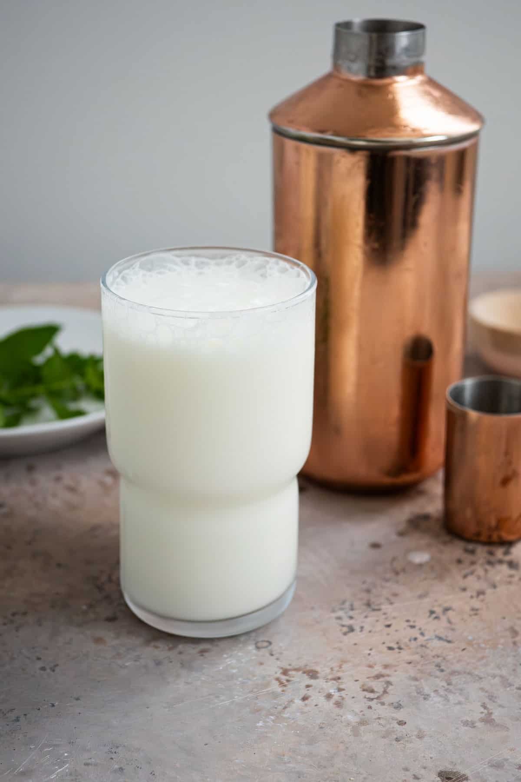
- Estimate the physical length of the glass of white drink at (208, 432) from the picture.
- 143 mm.
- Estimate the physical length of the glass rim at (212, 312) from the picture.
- 77 mm.
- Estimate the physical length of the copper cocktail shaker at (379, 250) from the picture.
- 197 mm.
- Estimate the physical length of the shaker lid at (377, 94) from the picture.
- 83 mm.
